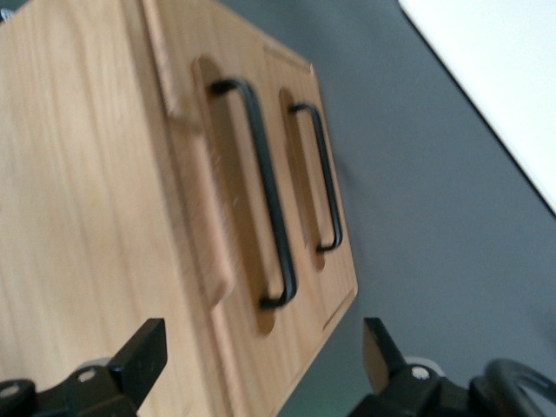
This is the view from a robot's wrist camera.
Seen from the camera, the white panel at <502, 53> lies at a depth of 37.2 cm.
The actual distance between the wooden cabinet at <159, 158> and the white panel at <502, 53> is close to 39.3 cm.
